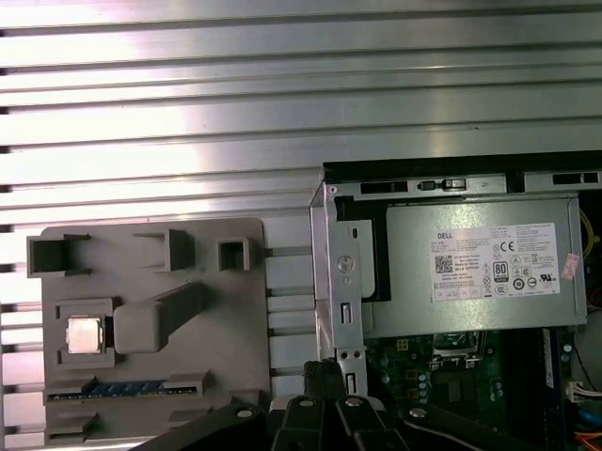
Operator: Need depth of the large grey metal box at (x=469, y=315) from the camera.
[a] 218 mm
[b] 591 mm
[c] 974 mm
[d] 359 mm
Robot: a
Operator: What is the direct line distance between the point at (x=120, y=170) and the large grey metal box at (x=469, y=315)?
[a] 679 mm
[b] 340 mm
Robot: b
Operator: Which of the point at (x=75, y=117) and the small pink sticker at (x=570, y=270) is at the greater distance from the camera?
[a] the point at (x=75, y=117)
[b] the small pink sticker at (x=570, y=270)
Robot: a
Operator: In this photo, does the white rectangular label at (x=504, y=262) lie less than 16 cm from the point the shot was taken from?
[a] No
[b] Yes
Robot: a
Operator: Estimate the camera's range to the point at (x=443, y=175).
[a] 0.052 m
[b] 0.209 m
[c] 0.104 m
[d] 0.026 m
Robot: b
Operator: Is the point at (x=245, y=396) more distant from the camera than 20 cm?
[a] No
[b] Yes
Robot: b
